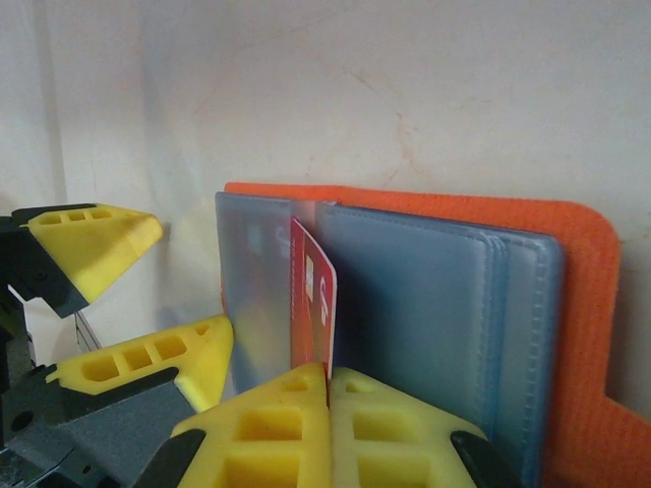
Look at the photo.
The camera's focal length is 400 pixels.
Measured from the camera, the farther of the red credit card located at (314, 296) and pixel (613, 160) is the red credit card located at (314, 296).
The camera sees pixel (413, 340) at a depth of 89 millimeters.
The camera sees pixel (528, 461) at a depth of 70 millimeters.
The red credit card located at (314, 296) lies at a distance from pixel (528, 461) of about 58 millimeters.
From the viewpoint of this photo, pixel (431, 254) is 82 millimeters away.
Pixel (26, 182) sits 566 millimeters from the camera.
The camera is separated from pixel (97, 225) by 214 millimeters.
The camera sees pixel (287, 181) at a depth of 139 millimeters.
